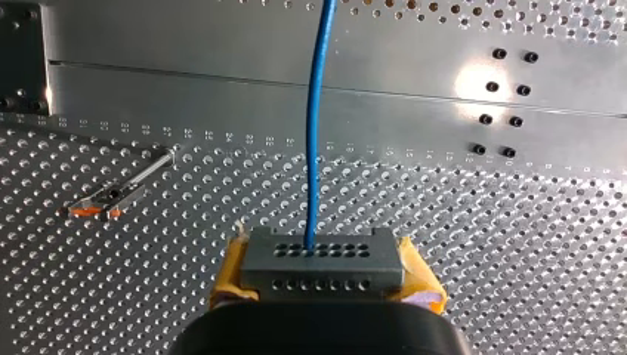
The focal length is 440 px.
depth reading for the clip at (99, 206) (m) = 0.299
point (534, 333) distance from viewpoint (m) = 0.508
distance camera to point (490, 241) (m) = 0.474
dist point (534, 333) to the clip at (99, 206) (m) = 0.471
